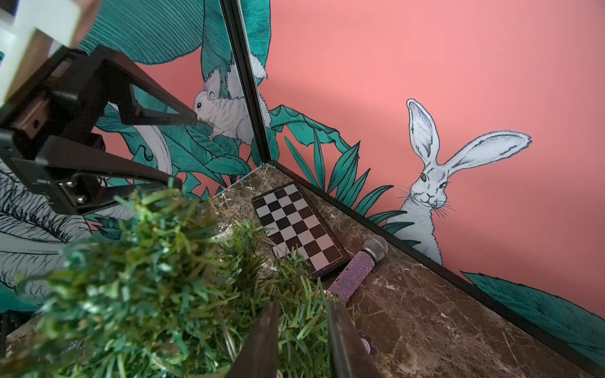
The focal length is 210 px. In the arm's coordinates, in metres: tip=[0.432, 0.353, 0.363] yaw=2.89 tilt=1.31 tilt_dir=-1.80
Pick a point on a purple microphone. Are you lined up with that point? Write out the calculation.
Purple microphone: pixel (372, 252)
Going straight down, the gripper lands: below the picture
Error right in the picture ≈ 0.133 m
Error up in the picture ≈ 0.221 m
Picture right, in the arm's axes = (cos(yaw), sin(yaw)) = (cos(2.89), sin(2.89)) = (-0.969, 0.249)
Picture up, in the arm's axes = (-sin(yaw), cos(yaw)) = (-0.249, -0.969)
Move = error right × picture right + error up × picture up = 0.133 × (-0.969, 0.249) + 0.221 × (-0.249, -0.969) = (-0.184, -0.181) m
Target = tip + move = (0.432, 0.353) + (-0.184, -0.181) = (0.248, 0.172) m
Distance to move = √((-0.184)² + (-0.181)²) = 0.258 m
Lined up (within 0.02 m)? 0.258 ≥ 0.02, so no
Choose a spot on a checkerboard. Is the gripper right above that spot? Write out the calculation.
Checkerboard: pixel (293, 221)
Going straight down, the gripper lands: below the picture
Error right in the picture ≈ -0.038 m
Error up in the picture ≈ 0.318 m
Picture right, in the arm's axes = (cos(yaw), sin(yaw)) = (cos(2.89), sin(2.89)) = (-0.969, 0.249)
Picture up, in the arm's axes = (-sin(yaw), cos(yaw)) = (-0.249, -0.969)
Move = error right × picture right + error up × picture up = -0.038 × (-0.969, 0.249) + 0.318 × (-0.249, -0.969) = (-0.042, -0.318) m
Target = tip + move = (0.432, 0.353) + (-0.042, -0.318) = (0.390, 0.035) m
Distance to move = √((-0.042)² + (-0.318)²) = 0.321 m
Lined up (within 0.02 m)? 0.321 ≥ 0.02, so no
